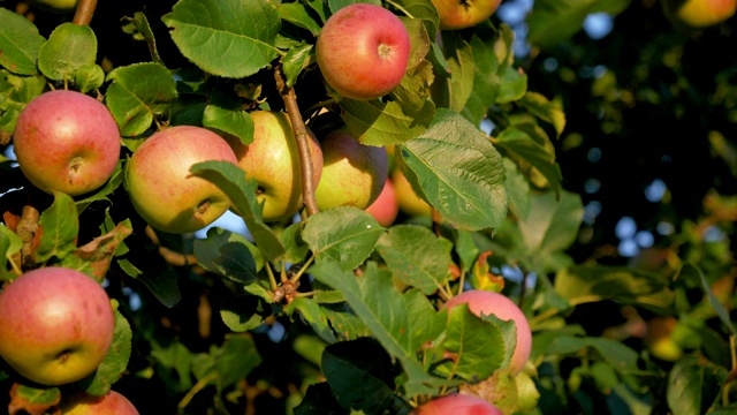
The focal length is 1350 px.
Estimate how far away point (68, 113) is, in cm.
83.0
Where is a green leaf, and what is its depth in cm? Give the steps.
Position in the image: (387, 318)
Edge pixels: (333, 262), (442, 384)
Size in pixels = √((442 − 333)² + (384 − 262)²) = 164 px
True size ≈ 10.1 cm
Depth = focal length × true size / size in pixels = 1350 × 10.1 / 164 = 83.1 cm
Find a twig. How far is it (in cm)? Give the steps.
Position in the image: (301, 142)
Edge pixels: (280, 66), (316, 213)
Size in pixels = √((316 − 280)² + (213 − 66)²) = 151 px
True size ≈ 10.3 cm
Depth = focal length × true size / size in pixels = 1350 × 10.3 / 151 = 92.1 cm
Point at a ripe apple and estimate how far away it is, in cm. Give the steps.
Position in the image: (175, 179)
Edge pixels: (165, 231), (190, 126)
Size in pixels = √((190 − 165)² + (231 − 126)²) = 108 px
True size ≈ 6.9 cm
Depth = focal length × true size / size in pixels = 1350 × 6.9 / 108 = 86.2 cm
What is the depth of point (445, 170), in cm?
100.0
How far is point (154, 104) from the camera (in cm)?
89.7
